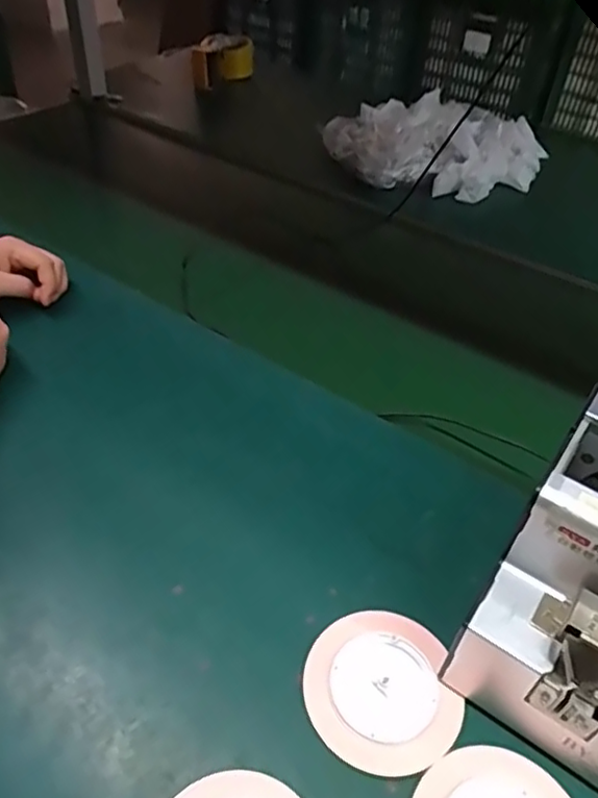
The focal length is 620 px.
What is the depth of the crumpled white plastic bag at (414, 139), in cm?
101.4
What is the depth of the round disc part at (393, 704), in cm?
40.6
